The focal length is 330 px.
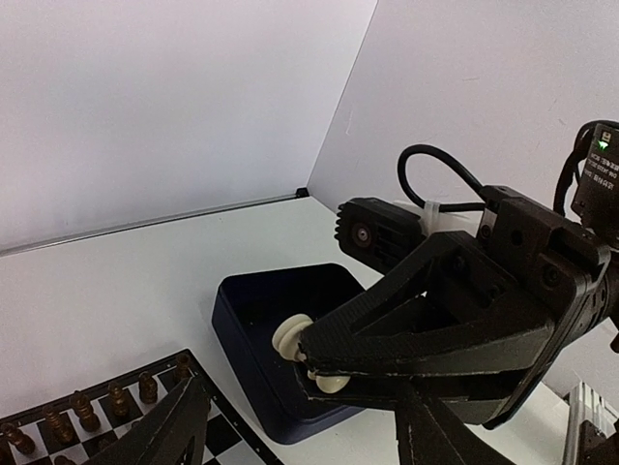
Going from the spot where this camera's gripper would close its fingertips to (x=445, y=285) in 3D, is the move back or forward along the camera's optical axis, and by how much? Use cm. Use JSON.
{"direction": "forward", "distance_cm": 2.6}

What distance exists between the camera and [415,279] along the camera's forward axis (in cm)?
11.8

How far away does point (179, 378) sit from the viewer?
272 millimetres

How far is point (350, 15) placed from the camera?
0.545 meters

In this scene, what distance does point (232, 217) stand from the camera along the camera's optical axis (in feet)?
1.878

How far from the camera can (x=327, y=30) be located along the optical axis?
1.749ft

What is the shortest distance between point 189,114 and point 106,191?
16.7cm

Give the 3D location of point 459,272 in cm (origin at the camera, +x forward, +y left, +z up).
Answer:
(12.0, -6.4, -1.8)

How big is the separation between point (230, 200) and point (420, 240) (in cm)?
50.6

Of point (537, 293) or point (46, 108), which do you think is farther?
point (46, 108)

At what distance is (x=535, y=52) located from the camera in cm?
39.5

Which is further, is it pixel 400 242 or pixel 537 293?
pixel 400 242

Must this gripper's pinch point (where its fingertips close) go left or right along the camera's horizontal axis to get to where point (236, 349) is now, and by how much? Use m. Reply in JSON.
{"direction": "left", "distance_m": 0.064}

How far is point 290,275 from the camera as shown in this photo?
1.312 feet

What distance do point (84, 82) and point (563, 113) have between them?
68.8cm

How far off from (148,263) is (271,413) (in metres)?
0.259

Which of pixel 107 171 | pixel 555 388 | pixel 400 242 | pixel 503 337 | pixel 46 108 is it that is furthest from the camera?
pixel 555 388

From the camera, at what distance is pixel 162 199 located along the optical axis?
51.0cm

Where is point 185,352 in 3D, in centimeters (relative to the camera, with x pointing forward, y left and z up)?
(30.5, 11.7, -12.7)

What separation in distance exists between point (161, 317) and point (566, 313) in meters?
0.371

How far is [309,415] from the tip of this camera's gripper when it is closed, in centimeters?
25.0

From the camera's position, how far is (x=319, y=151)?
742 mm

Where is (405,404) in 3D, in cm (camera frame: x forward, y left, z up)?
(8.4, -3.1, -5.2)

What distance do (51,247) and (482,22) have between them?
0.767 meters

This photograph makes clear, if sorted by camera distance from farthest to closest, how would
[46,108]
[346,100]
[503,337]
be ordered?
[346,100], [46,108], [503,337]

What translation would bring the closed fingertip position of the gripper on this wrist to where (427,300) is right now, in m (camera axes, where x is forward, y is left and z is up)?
(0.036, -0.053, 0.022)

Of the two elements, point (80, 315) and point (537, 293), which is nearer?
point (537, 293)
